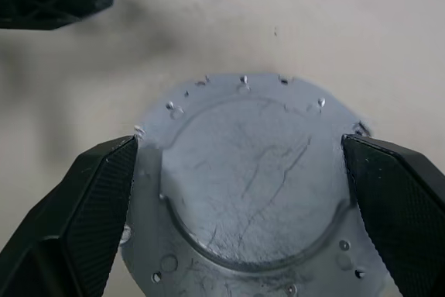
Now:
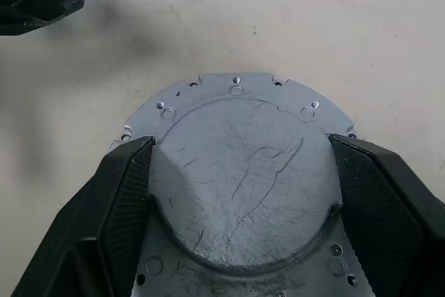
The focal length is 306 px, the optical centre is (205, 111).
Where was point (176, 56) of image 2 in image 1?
[198, 53]
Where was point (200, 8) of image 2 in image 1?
[222, 8]
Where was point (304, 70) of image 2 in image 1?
[325, 72]
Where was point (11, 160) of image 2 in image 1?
[37, 148]
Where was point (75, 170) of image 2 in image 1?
hidden
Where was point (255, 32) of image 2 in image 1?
[276, 33]
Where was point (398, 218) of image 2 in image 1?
on the gripper
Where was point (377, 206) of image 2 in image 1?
on the gripper
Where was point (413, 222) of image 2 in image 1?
on the gripper
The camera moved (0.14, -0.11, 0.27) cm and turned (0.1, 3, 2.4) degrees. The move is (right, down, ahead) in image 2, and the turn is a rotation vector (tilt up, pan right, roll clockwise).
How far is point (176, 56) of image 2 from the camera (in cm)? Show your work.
Match in image 1: (198, 53)
Lens distortion: small
With the camera's turn undone = (198, 53) rotated by (-0.1, -3, -2.4) degrees = (180, 54)
Shift in x = 180 − 176 = 4 px, too small to triangulate
Estimated depth ≈ 17.1 cm
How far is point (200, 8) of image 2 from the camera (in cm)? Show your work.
Match in image 1: (222, 8)
Lens distortion: small
With the camera's turn undone = (222, 8) rotated by (-0.1, -3, -2.4) degrees = (202, 8)
Shift in x = 202 − 200 = 2 px, too small to triangulate
Estimated depth ≈ 19.3 cm
